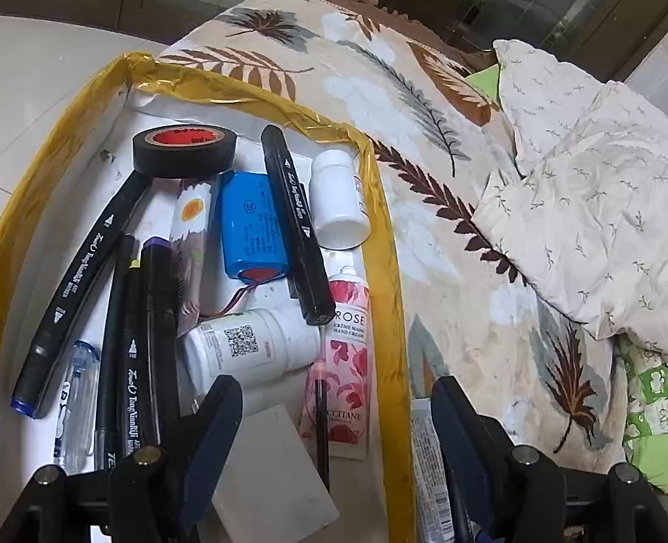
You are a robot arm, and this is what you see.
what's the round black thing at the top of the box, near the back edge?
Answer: a roll of black tape
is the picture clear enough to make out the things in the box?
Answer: yes, it's a bit soft but lit well enough to make out the items.
Which has the lower depth value, the rose hand cream tube located at (x=346, y=358) or the spot at (x=215, y=107)?
Answer: In this photo, of the rose hand cream tube located at (x=346, y=358) and the spot at (x=215, y=107), the one closer to the camera is the rose hand cream tube located at (x=346, y=358).
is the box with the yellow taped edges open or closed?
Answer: open at the top
